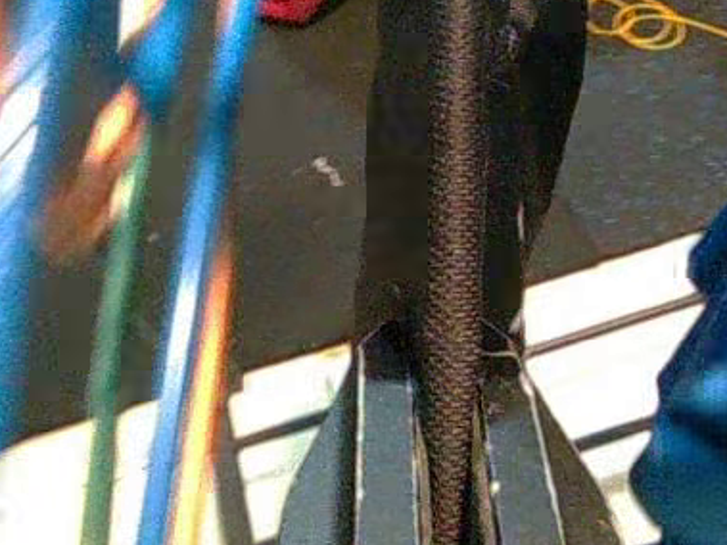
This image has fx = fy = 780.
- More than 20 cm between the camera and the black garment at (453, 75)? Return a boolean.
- false
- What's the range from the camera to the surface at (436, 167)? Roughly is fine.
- 10 cm
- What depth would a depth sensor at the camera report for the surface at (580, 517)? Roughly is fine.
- 7 cm
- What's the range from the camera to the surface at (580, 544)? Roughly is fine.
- 7 cm
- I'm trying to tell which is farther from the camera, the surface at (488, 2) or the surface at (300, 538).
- the surface at (488, 2)
